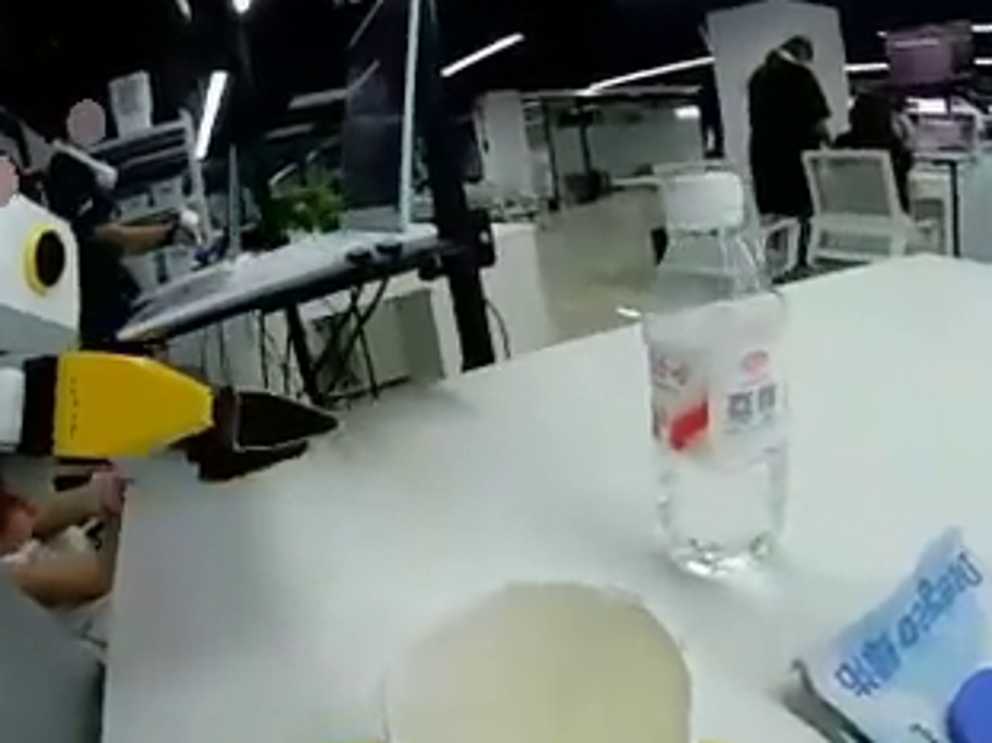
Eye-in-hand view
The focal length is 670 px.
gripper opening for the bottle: 0.053 m
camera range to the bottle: 0.245 m
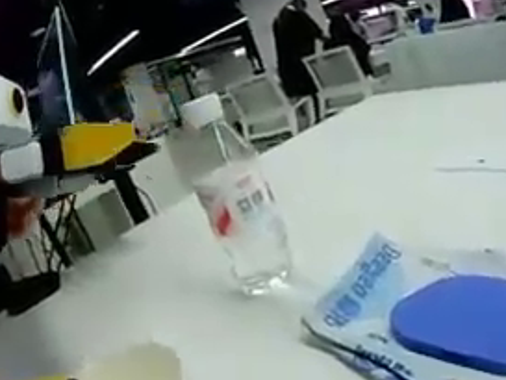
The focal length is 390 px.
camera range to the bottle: 0.302 m
